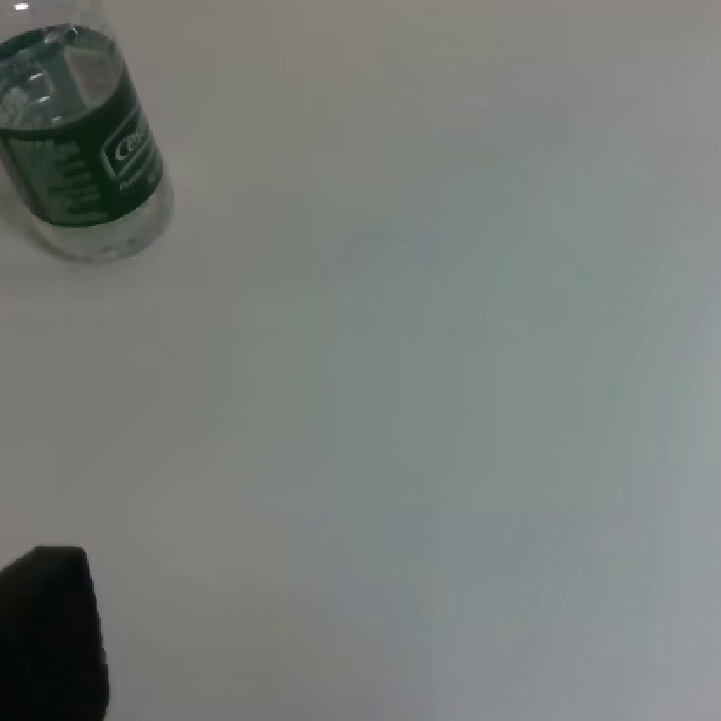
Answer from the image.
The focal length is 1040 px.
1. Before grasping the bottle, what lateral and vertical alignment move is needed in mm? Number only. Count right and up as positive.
(-165, 38)
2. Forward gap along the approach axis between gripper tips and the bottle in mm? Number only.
288
